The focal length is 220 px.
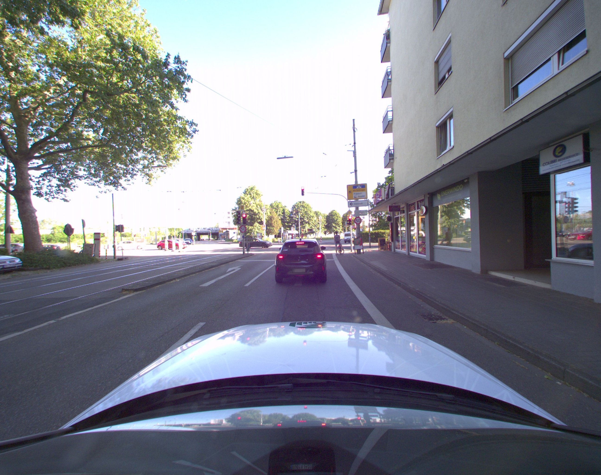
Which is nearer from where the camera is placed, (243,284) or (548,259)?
(548,259)

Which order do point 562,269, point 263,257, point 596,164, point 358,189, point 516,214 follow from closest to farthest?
point 596,164, point 562,269, point 516,214, point 263,257, point 358,189

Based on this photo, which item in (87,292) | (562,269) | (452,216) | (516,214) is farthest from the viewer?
(452,216)

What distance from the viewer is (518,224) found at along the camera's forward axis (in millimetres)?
6912

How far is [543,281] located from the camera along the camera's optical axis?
17.1 ft

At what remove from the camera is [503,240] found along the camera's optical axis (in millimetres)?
6978

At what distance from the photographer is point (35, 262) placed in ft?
42.8

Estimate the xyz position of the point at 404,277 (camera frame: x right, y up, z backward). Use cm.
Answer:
(325, -131, -729)

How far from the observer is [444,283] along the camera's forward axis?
6123 mm

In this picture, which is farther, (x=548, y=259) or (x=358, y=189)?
(x=358, y=189)

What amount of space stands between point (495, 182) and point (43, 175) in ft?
88.0

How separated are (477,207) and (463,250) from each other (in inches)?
71.5

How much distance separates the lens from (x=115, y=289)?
6696 millimetres

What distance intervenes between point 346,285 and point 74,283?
31.6ft

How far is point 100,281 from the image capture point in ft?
26.9

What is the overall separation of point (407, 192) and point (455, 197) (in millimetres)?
2122

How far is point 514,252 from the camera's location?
22.8ft

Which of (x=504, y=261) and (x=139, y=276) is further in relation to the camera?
(x=139, y=276)

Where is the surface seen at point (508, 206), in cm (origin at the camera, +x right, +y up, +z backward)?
(629, 92, -695)

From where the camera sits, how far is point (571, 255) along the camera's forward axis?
469 cm

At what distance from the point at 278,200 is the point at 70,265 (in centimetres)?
6475

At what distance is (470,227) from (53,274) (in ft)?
61.6

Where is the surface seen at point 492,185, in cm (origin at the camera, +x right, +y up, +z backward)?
(586, 154, -700)
